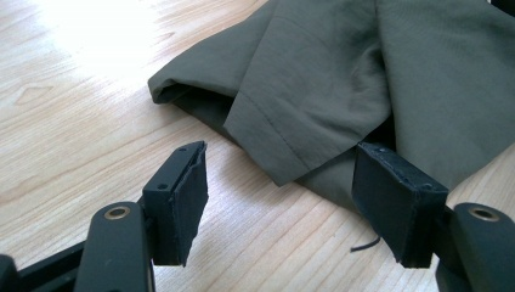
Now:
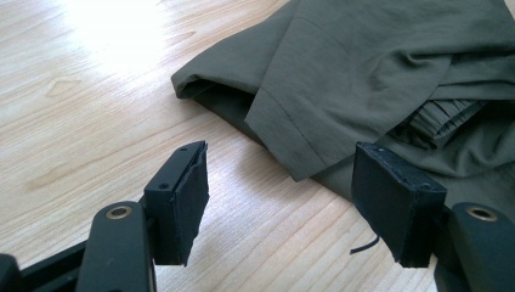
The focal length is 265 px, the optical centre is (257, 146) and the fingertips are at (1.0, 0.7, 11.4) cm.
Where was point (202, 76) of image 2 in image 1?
[178, 80]
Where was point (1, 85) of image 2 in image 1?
out of view
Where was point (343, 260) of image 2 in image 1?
[328, 266]
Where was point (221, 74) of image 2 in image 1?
[198, 78]
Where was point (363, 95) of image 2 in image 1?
[345, 96]
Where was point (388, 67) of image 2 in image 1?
[369, 66]
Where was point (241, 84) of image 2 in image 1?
[219, 88]
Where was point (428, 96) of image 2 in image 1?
[407, 97]
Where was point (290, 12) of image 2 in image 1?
[270, 11]
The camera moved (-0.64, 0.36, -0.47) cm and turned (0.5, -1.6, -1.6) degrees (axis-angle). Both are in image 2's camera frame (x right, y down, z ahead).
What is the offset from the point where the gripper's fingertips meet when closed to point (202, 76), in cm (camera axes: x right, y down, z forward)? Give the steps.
In image 1: (178, 80)
Lens distortion: small
Without the rotation = (178, 80) rotated by (-0.5, 1.6, 1.6) degrees = (188, 81)
Disparity in x = 188 − 202 = -14 px
Pixels from centre = 188 − 257 = -69 px
Depth = (focal length × move right − pixels from centre × move ahead) ÷ disparity = (265 × (-0.64) − (-69) × (-0.47)) ÷ (-14) = (-169.6 − 32.43) ÷ (-14) = -202.03 ÷ (-14) = 14.4 cm
Right of the camera = (x − centre x) × depth ÷ focal length = (202 − 257) × 14.4 ÷ 265 = -3.0 cm
Down from the camera = (y − centre y) × depth ÷ focal length = (76 − 146) × 14.4 ÷ 265 = -3.8 cm
From the fingertips = (right, down, depth) − fingertips = (-3.0, -3.8, 14.4) − (1.0, 0.7, 11.4) = (-4.0, -4.5, 3.0) cm
Between the fingers? no
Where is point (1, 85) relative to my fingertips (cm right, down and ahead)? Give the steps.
In image 1: out of view, so can't triangulate
Depth by eye ≈ 16.8 cm
Right of the camera ≈ -16.4 cm
Down from the camera ≈ -3.9 cm
From the fingertips = (right, down, depth) − fingertips = (-16.4, -3.9, 16.8) − (1.0, 0.7, 11.4) = (-17.4, -4.6, 5.4) cm
Between the fingers? no
